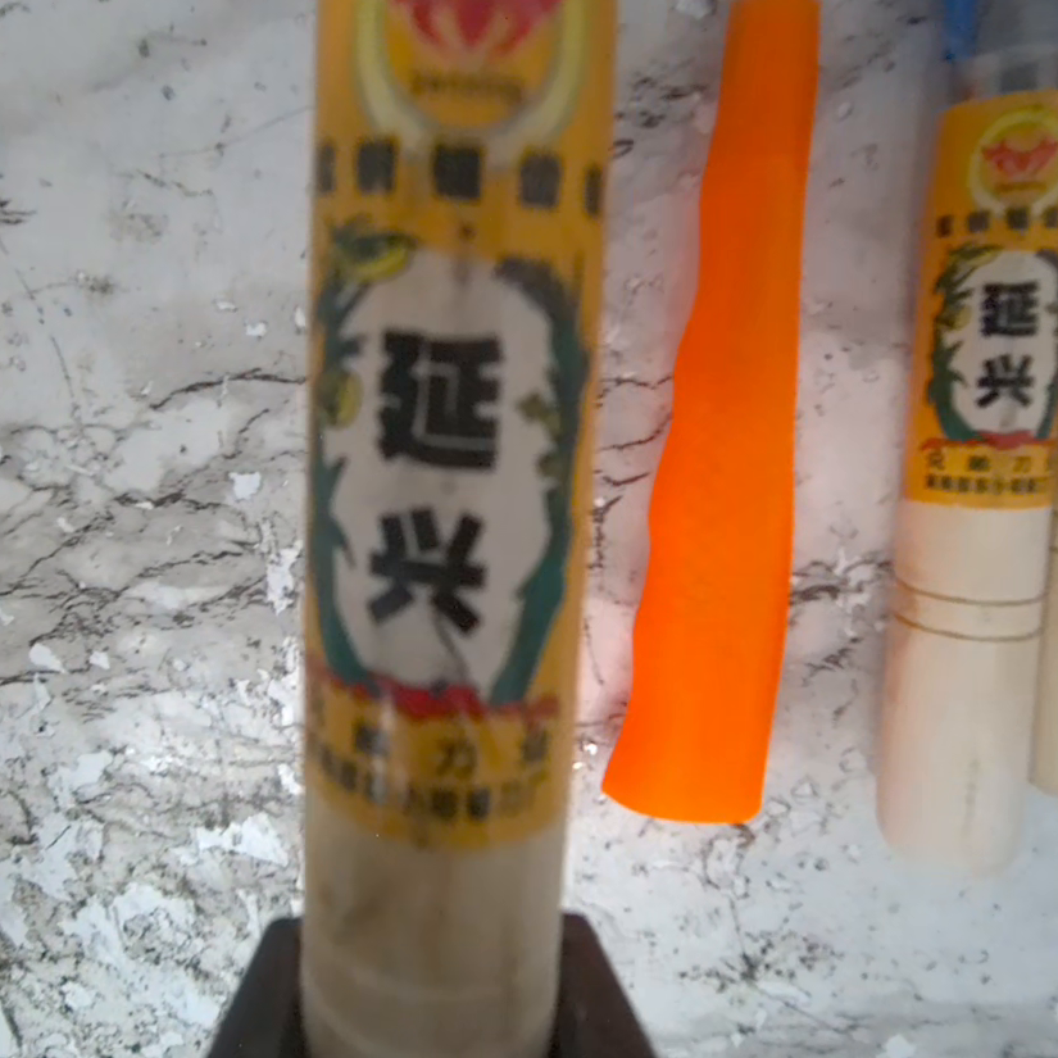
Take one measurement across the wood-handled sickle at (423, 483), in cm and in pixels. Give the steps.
Actual size ≈ 2.0 cm
Edges: (308, 480), (590, 488)
Size in pixels = √((590 − 308)² + (488 − 480)²) = 282 px
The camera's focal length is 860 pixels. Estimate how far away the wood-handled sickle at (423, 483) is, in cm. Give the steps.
Distance = focal length × actual size ÷ size in pixels = 860 × 2.0 ÷ 282 = 6.1 cm
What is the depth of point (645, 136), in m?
0.16
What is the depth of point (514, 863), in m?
0.06
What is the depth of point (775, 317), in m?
0.15
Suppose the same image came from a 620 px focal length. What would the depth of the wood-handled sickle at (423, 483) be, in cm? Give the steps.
Distance = focal length × actual size ÷ size in pixels = 620 × 2.0 ÷ 282 = 4.4 cm
